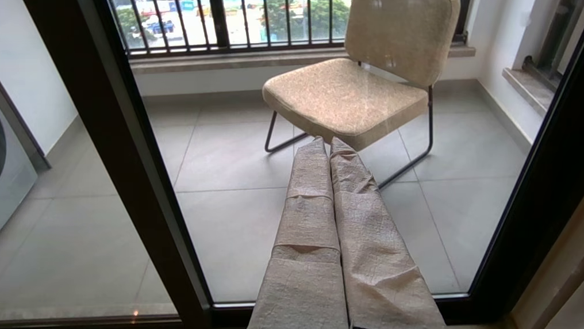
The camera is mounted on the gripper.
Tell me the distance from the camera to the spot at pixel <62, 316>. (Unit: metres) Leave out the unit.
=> 1.29
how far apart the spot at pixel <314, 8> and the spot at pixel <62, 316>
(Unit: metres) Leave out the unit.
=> 1.81
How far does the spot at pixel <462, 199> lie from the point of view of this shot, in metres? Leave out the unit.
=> 1.54
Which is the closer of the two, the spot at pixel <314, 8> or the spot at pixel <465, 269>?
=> spot at pixel <465, 269>
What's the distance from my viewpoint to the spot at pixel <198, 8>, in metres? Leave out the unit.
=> 2.08
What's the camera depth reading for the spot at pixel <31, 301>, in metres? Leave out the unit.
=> 1.37
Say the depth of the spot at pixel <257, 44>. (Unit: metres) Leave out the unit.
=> 2.17
